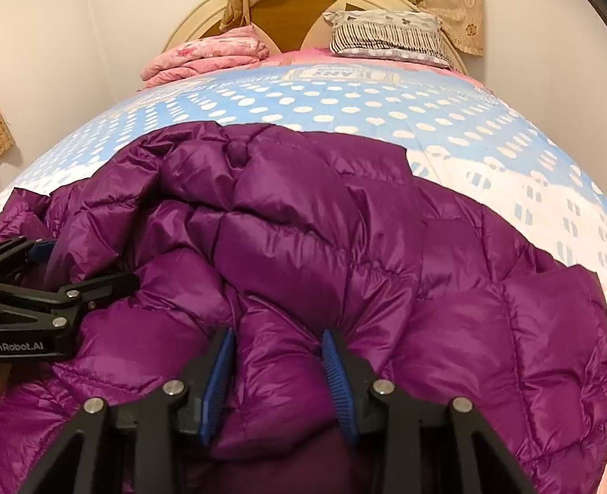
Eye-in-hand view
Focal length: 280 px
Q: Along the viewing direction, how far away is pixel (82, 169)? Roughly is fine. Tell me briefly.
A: Close to 32 centimeters.
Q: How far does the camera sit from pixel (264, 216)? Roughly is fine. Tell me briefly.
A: Roughly 12 centimeters from the viewpoint.
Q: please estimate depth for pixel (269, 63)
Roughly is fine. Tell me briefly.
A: 87 centimeters from the camera.
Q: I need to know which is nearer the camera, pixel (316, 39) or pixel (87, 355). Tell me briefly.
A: Going with pixel (87, 355).
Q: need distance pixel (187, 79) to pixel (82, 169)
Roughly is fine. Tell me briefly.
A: Close to 82 centimeters.
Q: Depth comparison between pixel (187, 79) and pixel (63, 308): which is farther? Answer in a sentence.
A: Pixel (187, 79) is the more distant one.
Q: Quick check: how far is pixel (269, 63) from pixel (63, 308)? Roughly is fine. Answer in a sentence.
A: It comes to 107 centimeters.
